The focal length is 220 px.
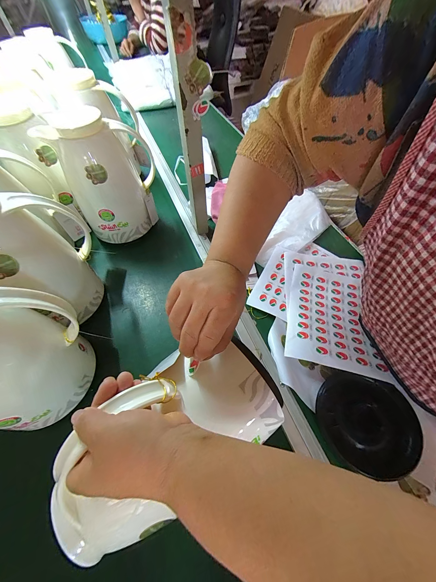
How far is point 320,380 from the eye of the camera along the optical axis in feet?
1.26

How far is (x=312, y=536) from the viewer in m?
0.12

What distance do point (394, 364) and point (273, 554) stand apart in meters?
0.33

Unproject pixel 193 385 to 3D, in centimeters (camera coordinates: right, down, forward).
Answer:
(-2.6, 10.3, 24.1)

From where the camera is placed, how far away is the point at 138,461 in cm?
14.8

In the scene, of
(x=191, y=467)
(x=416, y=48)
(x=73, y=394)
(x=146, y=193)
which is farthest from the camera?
(x=146, y=193)

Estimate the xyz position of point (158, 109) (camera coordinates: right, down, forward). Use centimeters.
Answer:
(-28.1, -85.1, 104.3)

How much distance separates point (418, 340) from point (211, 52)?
2.21 metres

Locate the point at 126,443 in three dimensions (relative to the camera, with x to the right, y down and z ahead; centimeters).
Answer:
(-6.3, 10.5, 15.4)

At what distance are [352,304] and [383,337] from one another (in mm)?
148

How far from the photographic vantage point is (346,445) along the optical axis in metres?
0.33

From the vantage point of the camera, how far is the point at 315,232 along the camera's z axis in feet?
1.89

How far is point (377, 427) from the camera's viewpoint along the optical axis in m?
0.34

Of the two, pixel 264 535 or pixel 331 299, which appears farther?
pixel 331 299

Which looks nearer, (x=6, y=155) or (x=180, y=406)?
(x=180, y=406)

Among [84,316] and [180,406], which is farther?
[84,316]

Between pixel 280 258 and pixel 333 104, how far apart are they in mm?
329

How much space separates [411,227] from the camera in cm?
22.0

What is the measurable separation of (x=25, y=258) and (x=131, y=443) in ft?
1.07

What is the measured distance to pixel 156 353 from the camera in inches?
16.61

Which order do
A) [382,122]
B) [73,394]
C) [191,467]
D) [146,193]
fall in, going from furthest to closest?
[146,193] > [73,394] > [382,122] > [191,467]

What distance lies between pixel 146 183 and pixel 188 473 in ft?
1.88

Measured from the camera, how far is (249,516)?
0.13m
